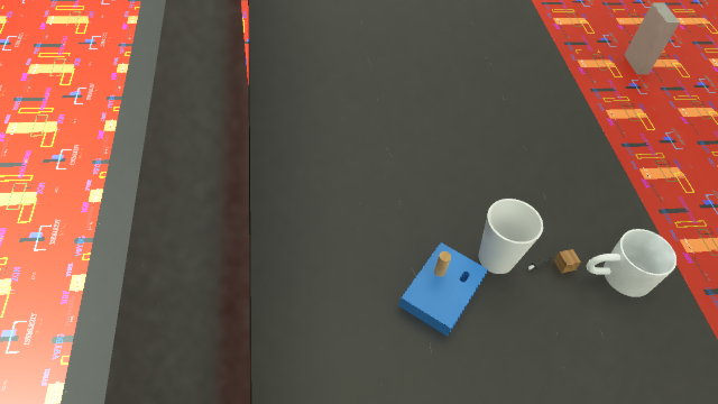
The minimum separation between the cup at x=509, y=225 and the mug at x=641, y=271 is 9.0 cm.
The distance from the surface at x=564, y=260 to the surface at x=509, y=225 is 9.6 cm.
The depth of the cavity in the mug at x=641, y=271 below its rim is 6.3 cm.
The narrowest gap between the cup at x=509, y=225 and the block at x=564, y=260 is 5.9 cm.
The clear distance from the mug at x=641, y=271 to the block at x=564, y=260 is 1.0 cm.
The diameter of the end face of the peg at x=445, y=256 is 1.6 cm.
